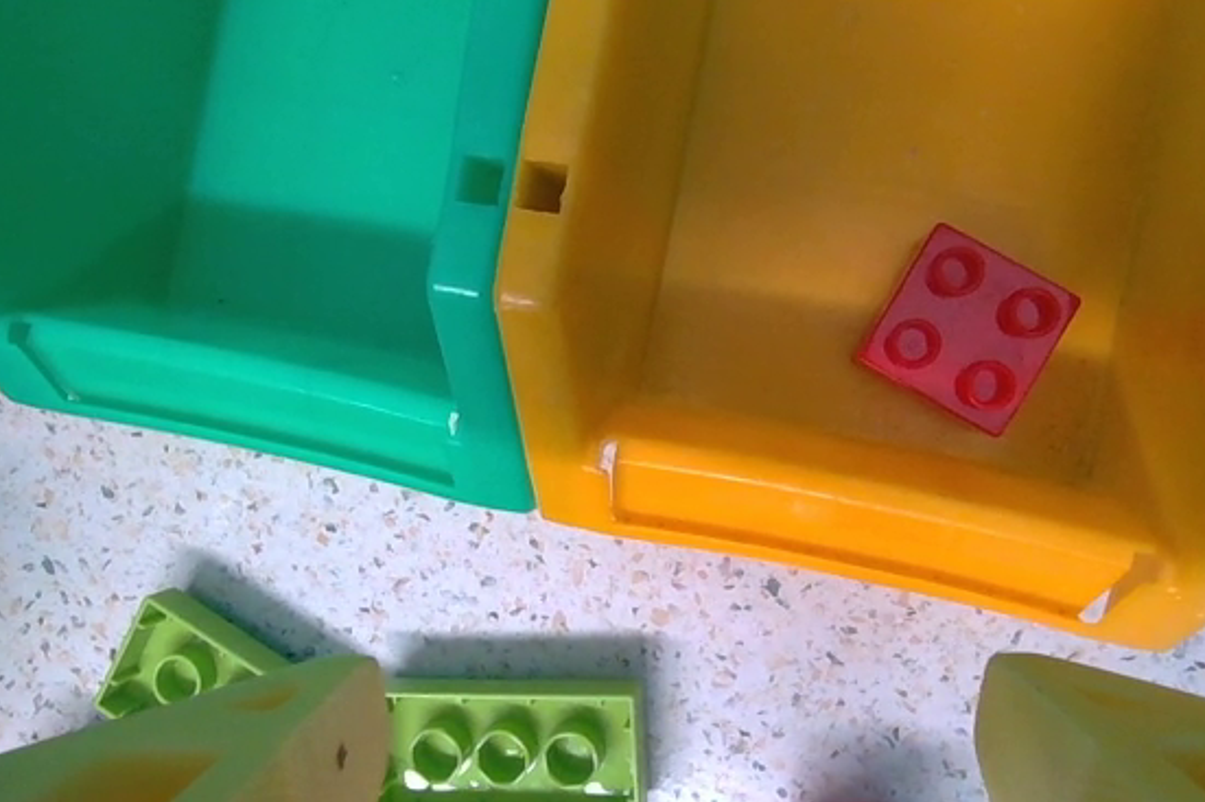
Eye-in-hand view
<question>Before grasping, the arm should get the green bin at (228, 381) into the image centre. Should the camera yaw right or left?</question>
<answer>left</answer>
<question>Which side of the square four-stud red brick at (967, 328) do I nudge, right or left, so it ends up farther from the middle of the image?</question>
<answer>left</answer>
